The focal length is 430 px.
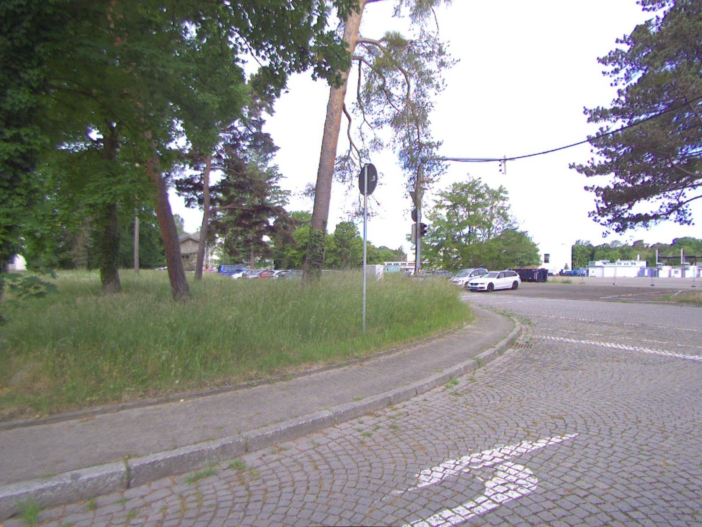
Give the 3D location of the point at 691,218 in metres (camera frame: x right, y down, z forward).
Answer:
(23.52, -2.98, 29.63)

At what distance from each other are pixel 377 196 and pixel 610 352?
10.1 metres

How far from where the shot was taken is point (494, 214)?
42965mm

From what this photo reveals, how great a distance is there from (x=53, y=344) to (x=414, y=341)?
5787mm

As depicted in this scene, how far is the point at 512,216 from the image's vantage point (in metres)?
45.7

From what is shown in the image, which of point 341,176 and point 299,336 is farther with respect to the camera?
point 341,176

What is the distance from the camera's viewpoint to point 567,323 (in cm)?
1241

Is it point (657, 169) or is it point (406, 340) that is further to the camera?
point (657, 169)

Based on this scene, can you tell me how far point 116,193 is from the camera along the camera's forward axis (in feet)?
46.0

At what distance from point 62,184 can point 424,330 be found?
1489 cm

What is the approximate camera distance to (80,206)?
13.9 m

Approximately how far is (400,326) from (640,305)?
538 inches

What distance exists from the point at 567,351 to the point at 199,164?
87.8 feet

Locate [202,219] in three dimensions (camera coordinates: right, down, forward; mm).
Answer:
(-9631, -2703, 28022)

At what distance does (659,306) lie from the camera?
55.3 feet

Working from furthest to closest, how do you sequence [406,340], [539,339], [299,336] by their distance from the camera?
[539,339] → [406,340] → [299,336]

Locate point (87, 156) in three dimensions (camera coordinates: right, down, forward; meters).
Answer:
(-10.12, -3.94, 16.70)

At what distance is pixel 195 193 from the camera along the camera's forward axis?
3132 centimetres

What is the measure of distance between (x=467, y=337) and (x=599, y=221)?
25.1 m

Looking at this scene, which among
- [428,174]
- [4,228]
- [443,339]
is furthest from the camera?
[428,174]

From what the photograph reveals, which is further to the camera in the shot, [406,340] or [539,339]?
[539,339]

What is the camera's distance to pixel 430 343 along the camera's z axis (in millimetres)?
8439

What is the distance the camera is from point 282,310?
804cm
